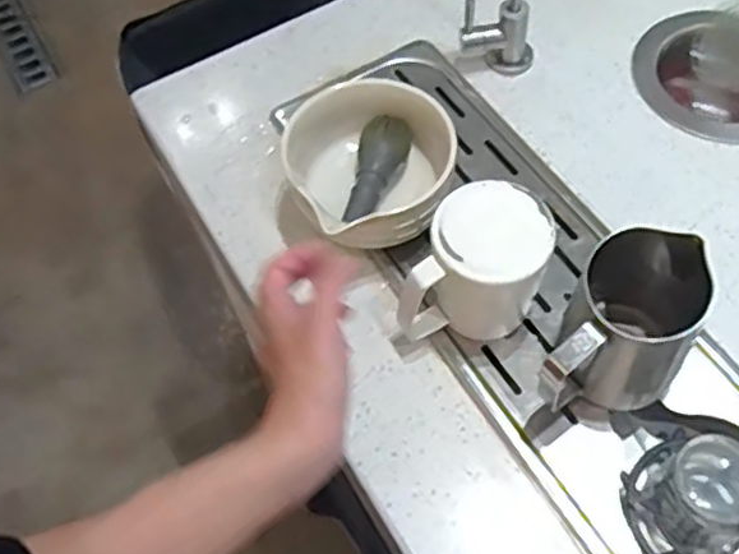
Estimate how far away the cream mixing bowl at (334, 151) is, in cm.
57.9
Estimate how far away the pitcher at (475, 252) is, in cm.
51.2
